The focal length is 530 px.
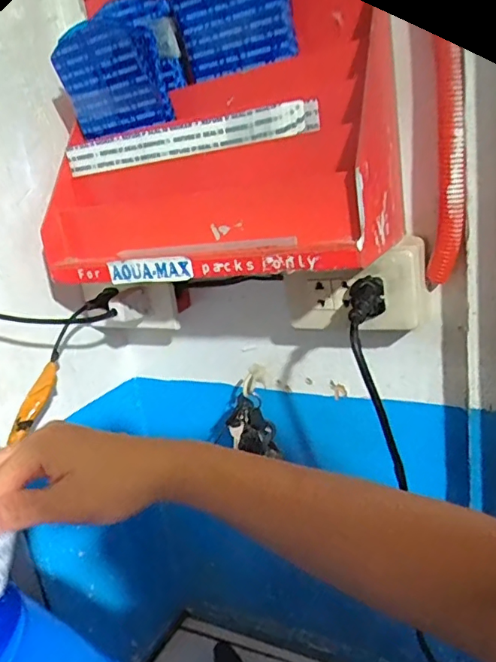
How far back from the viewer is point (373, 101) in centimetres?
42.9

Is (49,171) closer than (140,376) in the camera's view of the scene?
Yes

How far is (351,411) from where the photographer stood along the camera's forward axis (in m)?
0.549

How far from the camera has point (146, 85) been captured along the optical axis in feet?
1.542

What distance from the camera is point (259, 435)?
562mm

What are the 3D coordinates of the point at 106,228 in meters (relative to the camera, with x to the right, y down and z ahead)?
(-0.138, -0.100, 0.512)

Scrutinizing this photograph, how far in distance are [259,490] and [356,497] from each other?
61 mm

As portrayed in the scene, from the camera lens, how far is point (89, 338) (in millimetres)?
624

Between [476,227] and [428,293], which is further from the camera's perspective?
[428,293]

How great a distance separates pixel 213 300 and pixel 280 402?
13.7 centimetres

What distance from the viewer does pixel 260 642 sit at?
2.399 ft

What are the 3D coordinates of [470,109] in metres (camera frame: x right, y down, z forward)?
(0.168, -0.168, 0.399)

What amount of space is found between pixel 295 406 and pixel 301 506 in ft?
0.848

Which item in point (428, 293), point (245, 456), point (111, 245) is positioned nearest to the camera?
point (245, 456)

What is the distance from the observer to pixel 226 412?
2.065 feet

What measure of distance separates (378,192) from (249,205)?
0.106 m

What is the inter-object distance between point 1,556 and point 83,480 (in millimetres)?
61

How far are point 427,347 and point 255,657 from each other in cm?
50.3

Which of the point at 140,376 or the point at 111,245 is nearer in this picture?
the point at 111,245

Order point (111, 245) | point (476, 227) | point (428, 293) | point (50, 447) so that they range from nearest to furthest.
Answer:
1. point (50, 447)
2. point (476, 227)
3. point (428, 293)
4. point (111, 245)

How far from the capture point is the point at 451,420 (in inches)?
19.90

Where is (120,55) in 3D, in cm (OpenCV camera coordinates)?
(-11.3, -24.3, 46.4)

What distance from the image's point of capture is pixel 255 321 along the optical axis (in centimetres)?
57.0
